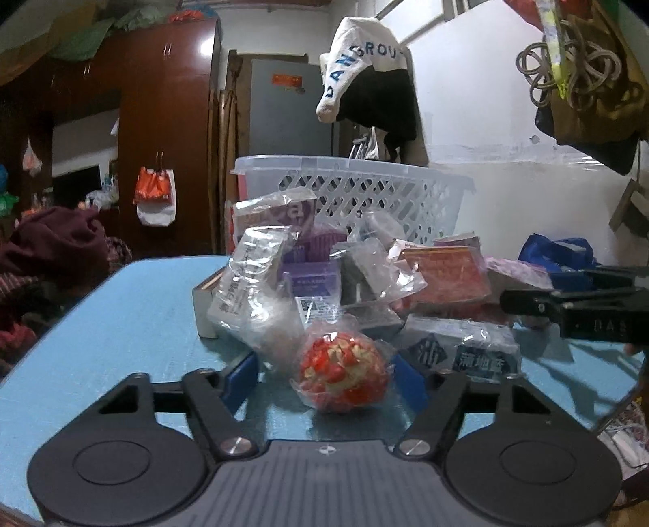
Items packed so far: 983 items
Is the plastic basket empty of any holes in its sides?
No, its sides have holes.

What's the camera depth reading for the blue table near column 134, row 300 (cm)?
~25.5 cm

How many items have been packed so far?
983 items

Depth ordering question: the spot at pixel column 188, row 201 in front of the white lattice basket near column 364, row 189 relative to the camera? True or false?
false

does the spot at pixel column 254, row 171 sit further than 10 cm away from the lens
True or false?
true

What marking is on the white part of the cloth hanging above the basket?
Dark blue lettering

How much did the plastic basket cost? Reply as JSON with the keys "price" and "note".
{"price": null, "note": "The photo can't show what the basket cost."}

